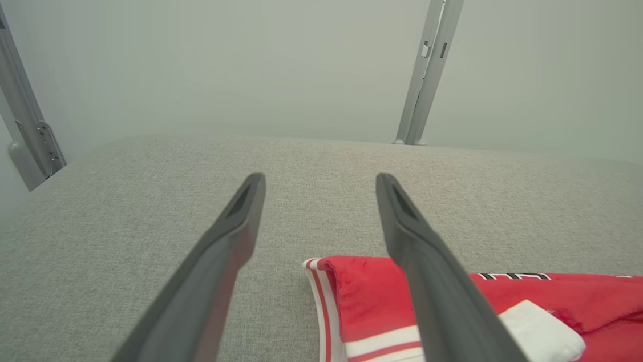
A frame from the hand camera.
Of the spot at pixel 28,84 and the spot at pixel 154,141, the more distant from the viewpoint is the spot at pixel 28,84.
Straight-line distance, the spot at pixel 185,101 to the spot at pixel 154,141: 0.325 meters.
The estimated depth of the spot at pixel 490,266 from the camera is 0.263 meters.
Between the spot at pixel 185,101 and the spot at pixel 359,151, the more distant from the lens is the spot at pixel 185,101.
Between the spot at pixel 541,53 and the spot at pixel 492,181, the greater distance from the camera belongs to the spot at pixel 541,53.
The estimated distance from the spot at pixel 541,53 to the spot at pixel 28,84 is 1.316 meters.
